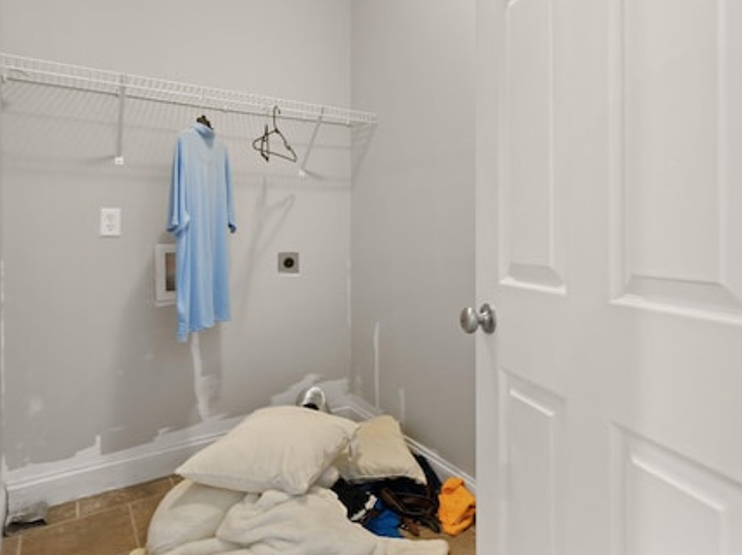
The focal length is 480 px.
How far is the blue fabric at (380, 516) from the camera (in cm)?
172.9
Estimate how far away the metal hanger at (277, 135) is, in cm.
240.4
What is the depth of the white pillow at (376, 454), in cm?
194.4
